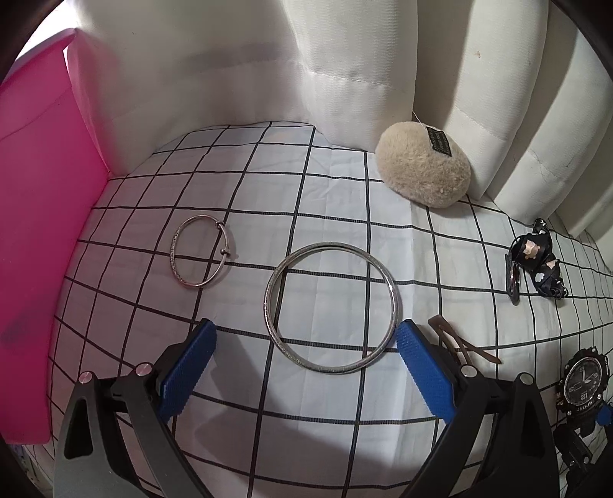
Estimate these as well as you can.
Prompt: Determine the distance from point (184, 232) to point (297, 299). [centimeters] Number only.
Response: 9.0

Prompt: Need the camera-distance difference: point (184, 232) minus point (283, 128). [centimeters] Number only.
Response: -5.8

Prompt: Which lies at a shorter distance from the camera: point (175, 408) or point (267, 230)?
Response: point (175, 408)

